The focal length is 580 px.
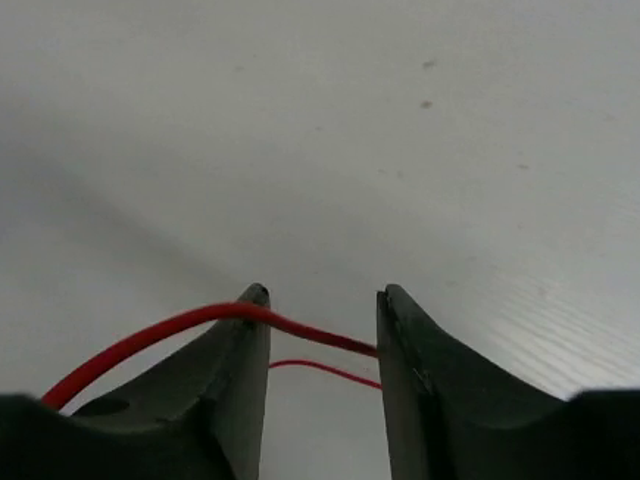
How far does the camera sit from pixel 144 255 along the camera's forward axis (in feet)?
1.274

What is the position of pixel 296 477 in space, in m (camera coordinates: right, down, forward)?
(-0.014, 0.140, 0.348)

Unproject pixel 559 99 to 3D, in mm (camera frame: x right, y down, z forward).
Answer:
(142, -83, 334)

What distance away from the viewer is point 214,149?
0.385 meters

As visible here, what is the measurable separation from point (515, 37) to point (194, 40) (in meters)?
0.215

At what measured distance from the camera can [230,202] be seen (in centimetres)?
37.8

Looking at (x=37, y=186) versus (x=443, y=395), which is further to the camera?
(x=37, y=186)

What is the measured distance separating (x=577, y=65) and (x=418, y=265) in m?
0.152

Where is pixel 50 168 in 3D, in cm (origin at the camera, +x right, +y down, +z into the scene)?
(-19.3, -5.1, 41.5)

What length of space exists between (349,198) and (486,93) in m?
0.105

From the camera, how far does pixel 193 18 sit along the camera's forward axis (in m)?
0.400

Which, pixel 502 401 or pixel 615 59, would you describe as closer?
pixel 502 401

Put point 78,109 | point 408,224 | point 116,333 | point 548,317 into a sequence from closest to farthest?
point 548,317 < point 408,224 < point 116,333 < point 78,109

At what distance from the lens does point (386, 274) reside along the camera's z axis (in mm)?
348

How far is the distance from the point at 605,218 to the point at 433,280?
10.3cm

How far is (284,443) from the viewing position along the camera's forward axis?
0.352 m

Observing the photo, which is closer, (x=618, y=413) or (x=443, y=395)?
(x=618, y=413)

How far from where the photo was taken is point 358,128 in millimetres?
363

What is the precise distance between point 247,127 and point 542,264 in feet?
0.664

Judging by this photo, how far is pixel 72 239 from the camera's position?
0.404m

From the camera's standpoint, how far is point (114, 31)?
415mm

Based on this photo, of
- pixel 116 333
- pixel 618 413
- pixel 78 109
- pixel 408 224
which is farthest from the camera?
pixel 78 109

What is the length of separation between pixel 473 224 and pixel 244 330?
0.251m
